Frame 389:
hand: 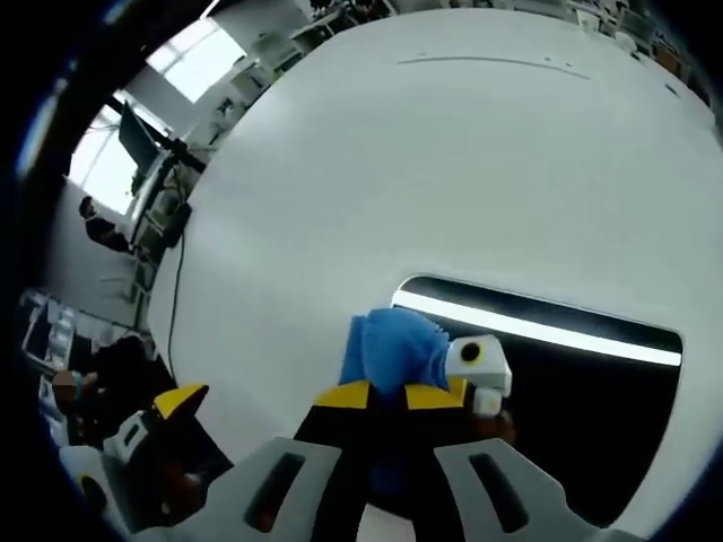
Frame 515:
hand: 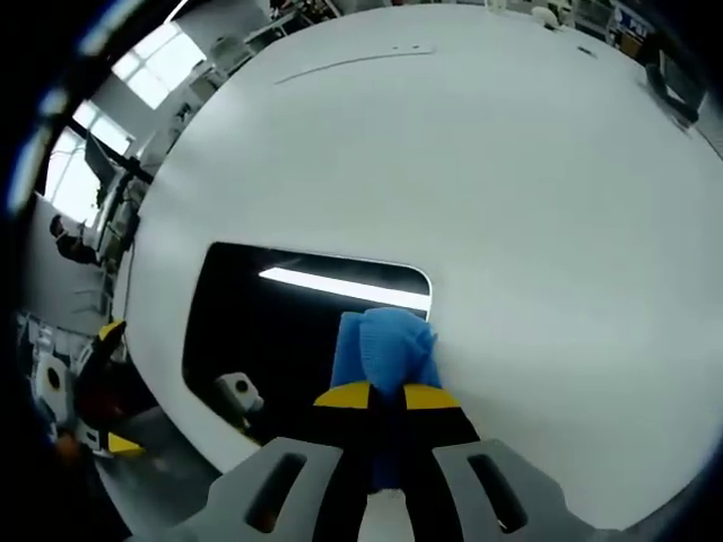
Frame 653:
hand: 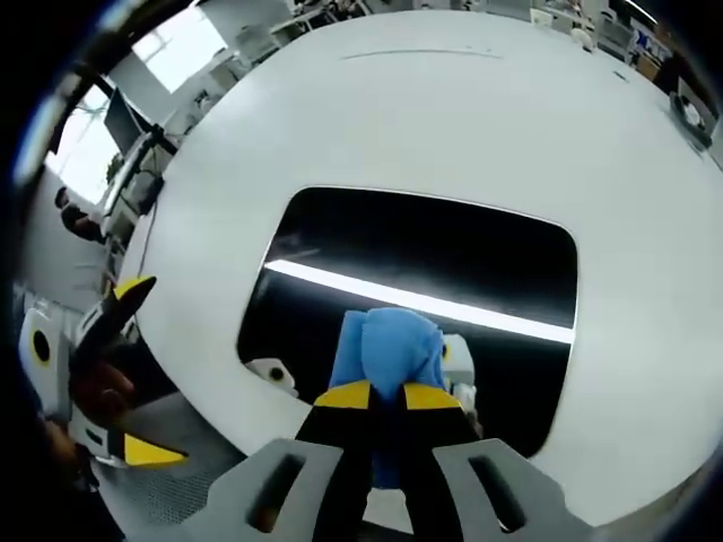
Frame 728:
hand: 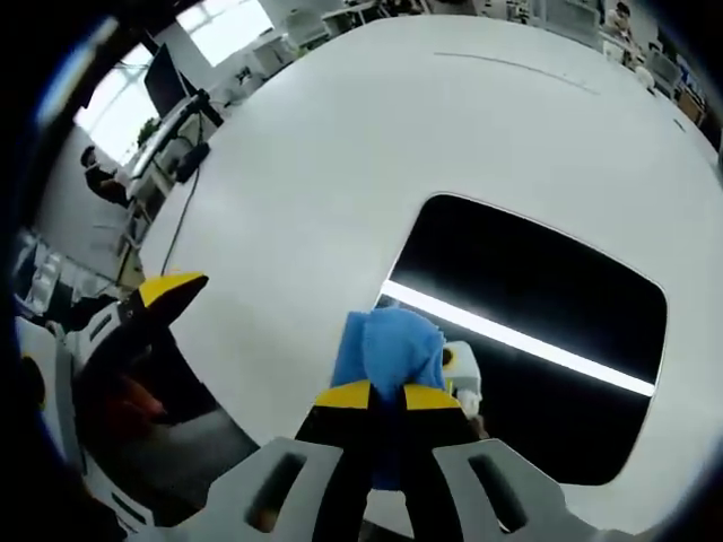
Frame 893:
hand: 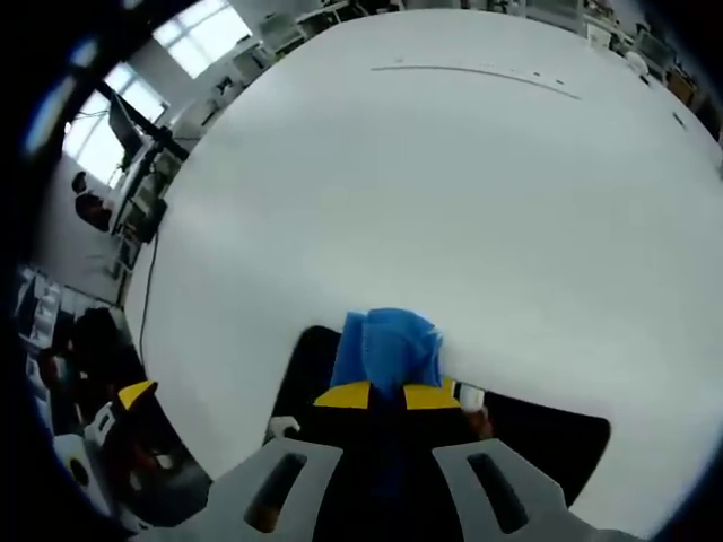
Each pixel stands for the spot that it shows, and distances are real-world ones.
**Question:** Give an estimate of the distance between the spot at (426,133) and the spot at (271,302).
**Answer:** approx. 199 mm

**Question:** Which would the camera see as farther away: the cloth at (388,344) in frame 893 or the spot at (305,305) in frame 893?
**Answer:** the spot at (305,305) in frame 893

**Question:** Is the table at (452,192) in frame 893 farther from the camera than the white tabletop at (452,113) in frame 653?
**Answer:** no

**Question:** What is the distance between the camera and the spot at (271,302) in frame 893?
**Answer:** approx. 178 mm

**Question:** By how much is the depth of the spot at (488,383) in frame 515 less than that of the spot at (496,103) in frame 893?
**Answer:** 59 mm

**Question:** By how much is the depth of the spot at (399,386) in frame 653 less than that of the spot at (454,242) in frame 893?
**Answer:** 50 mm

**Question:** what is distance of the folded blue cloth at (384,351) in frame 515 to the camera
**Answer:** approx. 108 mm

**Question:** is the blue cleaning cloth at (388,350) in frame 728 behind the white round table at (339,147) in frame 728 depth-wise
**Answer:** no

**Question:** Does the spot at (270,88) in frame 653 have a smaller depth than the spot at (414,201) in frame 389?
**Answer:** no

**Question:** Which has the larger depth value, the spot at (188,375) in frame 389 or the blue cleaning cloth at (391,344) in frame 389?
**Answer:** the spot at (188,375) in frame 389

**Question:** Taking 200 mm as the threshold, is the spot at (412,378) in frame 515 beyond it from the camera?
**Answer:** no

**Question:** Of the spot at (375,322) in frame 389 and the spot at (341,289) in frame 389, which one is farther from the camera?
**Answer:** the spot at (341,289) in frame 389

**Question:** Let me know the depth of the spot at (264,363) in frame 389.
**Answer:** approx. 178 mm

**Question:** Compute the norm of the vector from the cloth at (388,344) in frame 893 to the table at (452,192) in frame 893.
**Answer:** approx. 119 mm

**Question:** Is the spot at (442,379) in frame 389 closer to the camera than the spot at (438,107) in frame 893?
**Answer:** yes

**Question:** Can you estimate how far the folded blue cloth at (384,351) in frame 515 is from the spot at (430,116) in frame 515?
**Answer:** approx. 207 mm

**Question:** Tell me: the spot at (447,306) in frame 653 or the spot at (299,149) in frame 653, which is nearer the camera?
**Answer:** the spot at (447,306) in frame 653

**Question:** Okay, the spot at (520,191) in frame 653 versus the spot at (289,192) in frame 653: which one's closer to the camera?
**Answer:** the spot at (520,191) in frame 653

